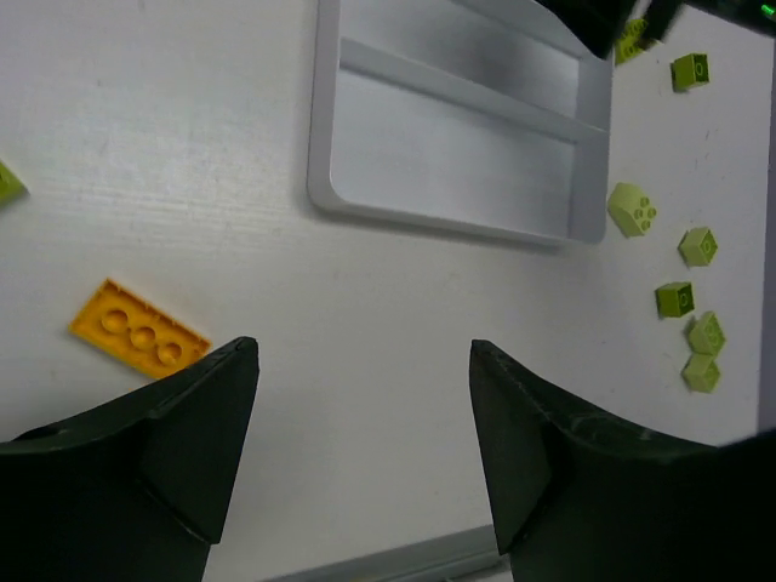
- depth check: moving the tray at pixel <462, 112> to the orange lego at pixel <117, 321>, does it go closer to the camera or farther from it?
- Closer.
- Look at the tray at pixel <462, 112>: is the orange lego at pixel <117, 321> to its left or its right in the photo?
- Left.
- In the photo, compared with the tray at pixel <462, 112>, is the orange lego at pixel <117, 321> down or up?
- Down.
